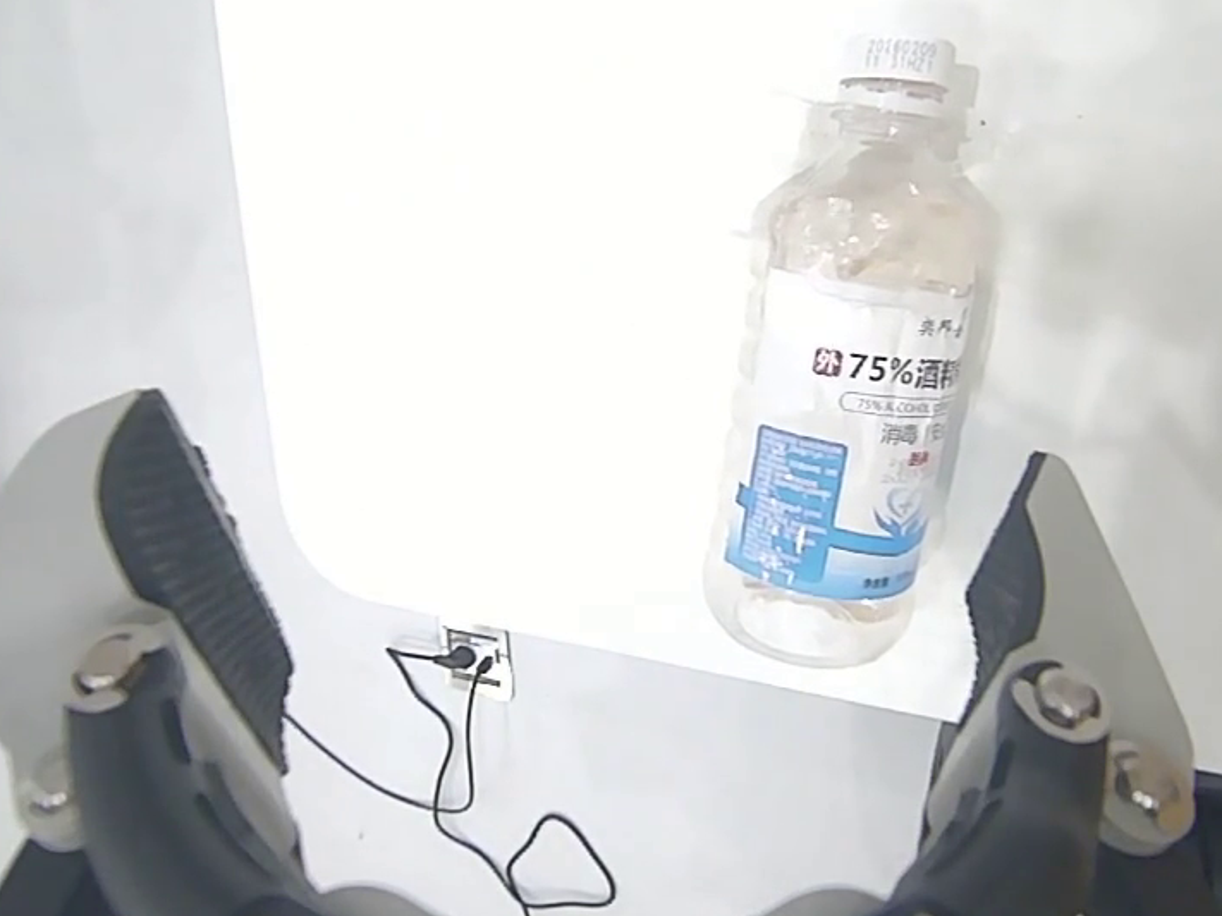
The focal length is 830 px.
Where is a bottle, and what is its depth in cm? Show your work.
Pixel: (875, 244)
Opposite edges: (811, 663), (903, 36)
Span in pixels = √((903 − 811)² + (663 − 36)²) = 634 px
Real span ≈ 17.6 cm
Distance = focal length × real span / span in pixels = 830 × 17.6 / 634 = 23.0 cm
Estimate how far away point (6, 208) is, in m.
1.362
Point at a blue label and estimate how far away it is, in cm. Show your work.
Pixel: (791, 542)
Opposite edges: (736, 497), (920, 542)
Span in pixels = √((920 − 736)² + (542 − 497)²) = 189 px
Real span ≈ 5.4 cm
Distance = focal length × real span / span in pixels = 830 × 5.4 / 189 = 23.7 cm
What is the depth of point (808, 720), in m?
0.976
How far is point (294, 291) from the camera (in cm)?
36.6
